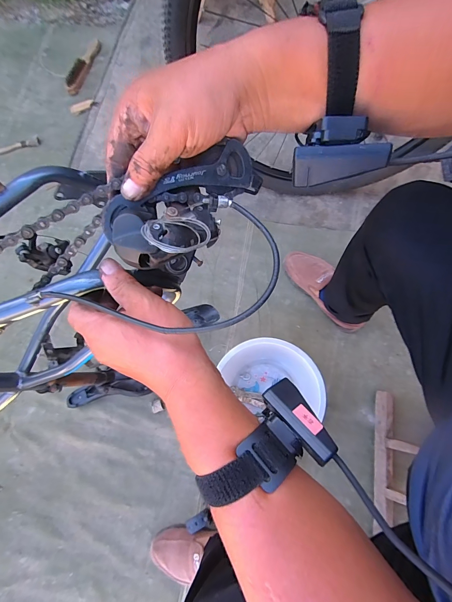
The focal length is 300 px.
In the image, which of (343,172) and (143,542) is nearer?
(343,172)

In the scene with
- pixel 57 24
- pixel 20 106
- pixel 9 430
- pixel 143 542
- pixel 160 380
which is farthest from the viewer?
pixel 57 24

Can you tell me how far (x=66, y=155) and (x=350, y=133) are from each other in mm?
1045

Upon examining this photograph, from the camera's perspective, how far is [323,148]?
0.744 ft

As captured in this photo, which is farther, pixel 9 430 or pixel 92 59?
pixel 92 59

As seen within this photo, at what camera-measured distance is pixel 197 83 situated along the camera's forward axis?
0.20m

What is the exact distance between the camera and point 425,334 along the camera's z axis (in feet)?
1.22

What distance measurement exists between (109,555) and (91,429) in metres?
0.27

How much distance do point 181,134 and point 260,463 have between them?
0.23 meters

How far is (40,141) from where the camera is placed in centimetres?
99.7

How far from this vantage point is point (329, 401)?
0.73 meters

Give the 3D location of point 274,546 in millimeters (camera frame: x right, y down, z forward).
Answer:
(30, 150, 184)

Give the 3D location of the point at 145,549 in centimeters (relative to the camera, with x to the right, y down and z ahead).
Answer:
(-18.2, 55.9, 68.1)

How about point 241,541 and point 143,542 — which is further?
point 143,542

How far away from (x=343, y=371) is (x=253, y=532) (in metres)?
0.62

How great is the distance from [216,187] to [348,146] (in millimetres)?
103

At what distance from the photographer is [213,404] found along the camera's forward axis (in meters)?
0.22

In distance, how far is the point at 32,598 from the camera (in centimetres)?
65.8

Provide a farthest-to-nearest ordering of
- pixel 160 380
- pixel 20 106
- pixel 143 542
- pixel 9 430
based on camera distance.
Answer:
pixel 20 106, pixel 9 430, pixel 143 542, pixel 160 380

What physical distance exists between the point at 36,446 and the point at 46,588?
0.965 ft

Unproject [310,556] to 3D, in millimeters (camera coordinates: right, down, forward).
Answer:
(50, 153, 181)

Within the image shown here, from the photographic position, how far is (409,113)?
0.728ft

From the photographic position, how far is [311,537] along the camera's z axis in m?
0.19
